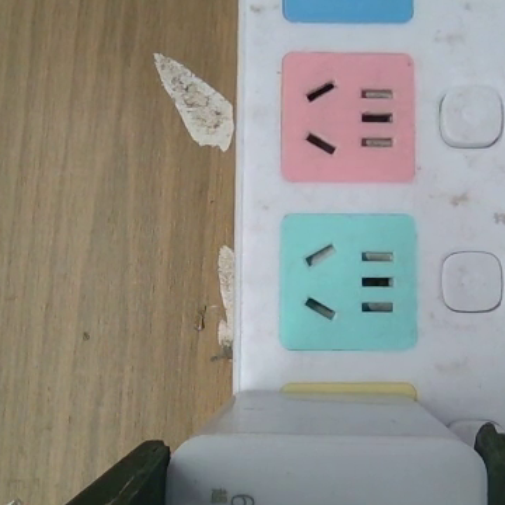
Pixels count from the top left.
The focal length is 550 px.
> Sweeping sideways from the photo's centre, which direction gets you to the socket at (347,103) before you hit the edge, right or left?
Right
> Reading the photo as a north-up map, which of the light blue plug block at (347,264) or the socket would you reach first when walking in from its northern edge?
The socket
